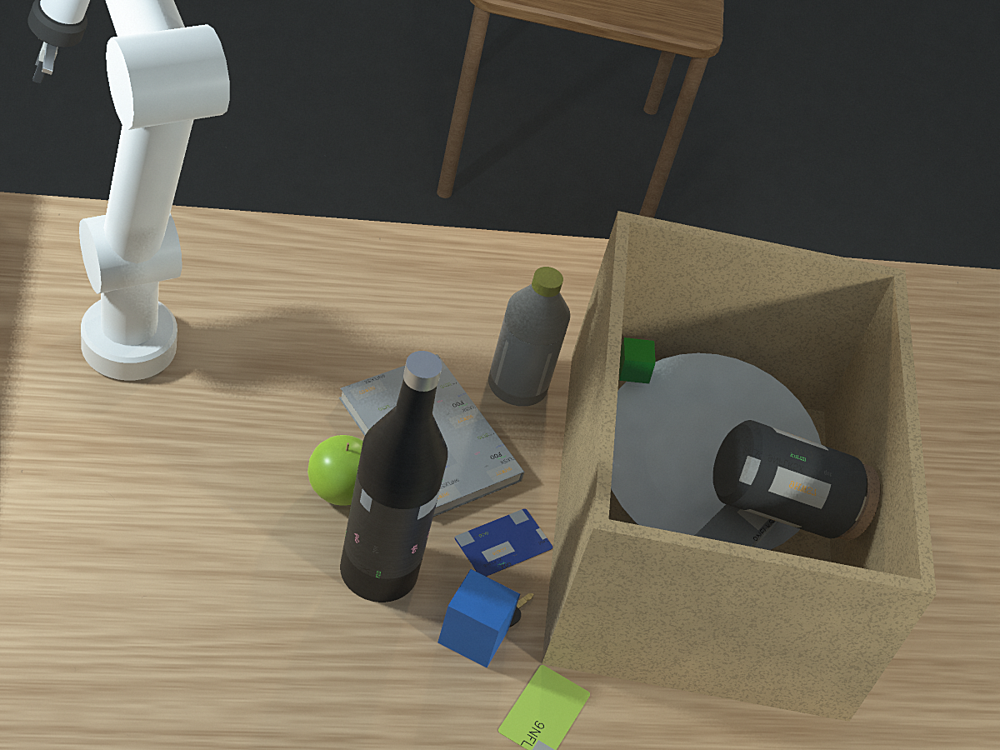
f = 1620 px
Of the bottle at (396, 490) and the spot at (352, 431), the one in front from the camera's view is the bottle at (396, 490).
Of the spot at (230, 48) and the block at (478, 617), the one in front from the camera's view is the block at (478, 617).
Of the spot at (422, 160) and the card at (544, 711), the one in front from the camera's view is the card at (544, 711).
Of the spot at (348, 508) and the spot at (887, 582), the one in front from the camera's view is the spot at (887, 582).
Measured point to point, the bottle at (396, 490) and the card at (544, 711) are 26 centimeters apart.
